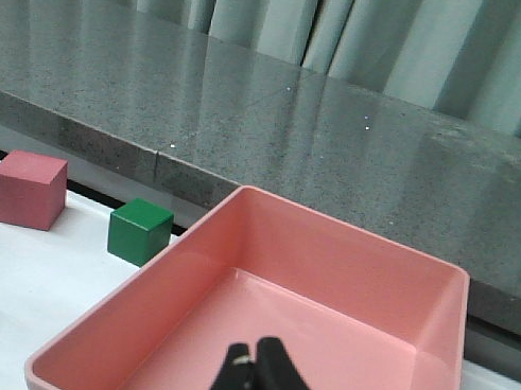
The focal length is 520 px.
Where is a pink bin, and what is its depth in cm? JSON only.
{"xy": [364, 308], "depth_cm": 54.4}
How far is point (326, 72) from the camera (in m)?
1.12
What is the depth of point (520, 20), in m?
1.00
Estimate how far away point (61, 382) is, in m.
0.33
